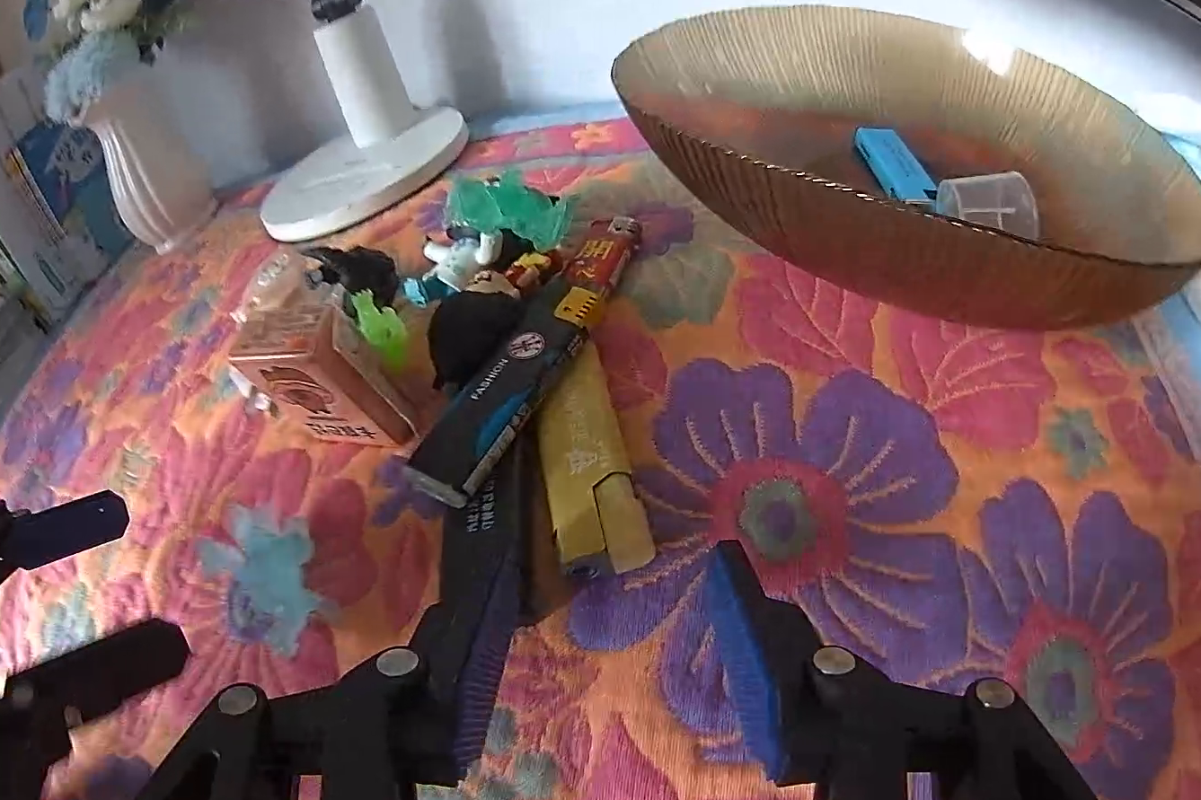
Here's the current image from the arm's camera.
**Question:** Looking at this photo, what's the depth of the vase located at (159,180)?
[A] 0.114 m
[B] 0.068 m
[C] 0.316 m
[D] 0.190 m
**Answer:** [C]

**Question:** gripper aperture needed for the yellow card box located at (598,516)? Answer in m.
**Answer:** 0.023 m.

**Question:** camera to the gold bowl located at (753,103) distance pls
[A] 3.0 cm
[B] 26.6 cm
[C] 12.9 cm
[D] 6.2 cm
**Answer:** [B]

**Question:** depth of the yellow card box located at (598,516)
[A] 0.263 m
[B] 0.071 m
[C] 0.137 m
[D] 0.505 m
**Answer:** [C]

